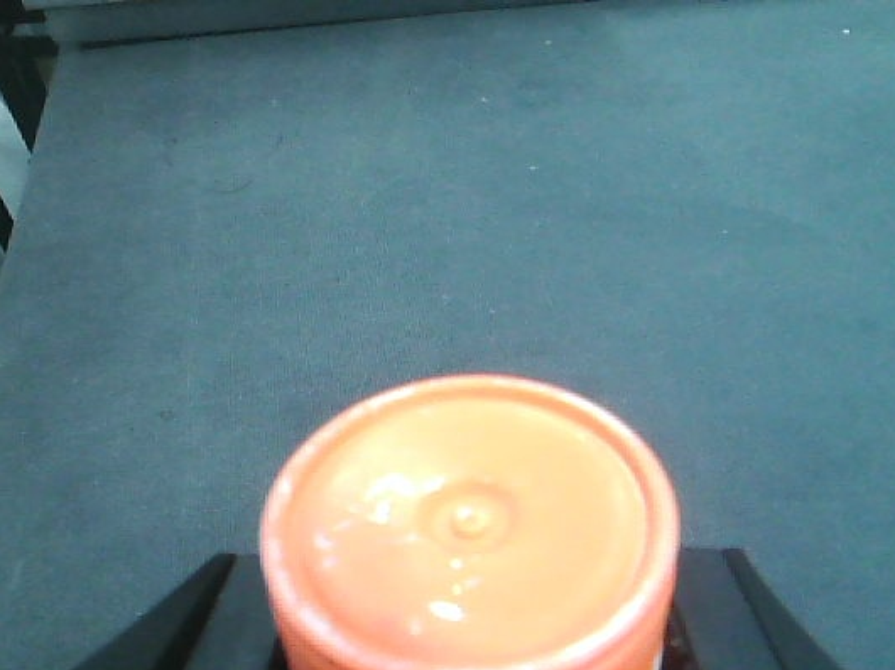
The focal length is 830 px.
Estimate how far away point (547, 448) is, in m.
0.100
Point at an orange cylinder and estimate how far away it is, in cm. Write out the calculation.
Pixel: (471, 535)
Edges: (269, 592), (671, 592)
Apparent size = 671 − 269 = 402 px
Physical size ≈ 4.1 cm
Depth = focal length × physical size ÷ apparent size = 830 × 4.1 ÷ 402 = 8.5 cm
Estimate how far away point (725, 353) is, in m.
0.584
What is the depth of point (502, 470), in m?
0.098
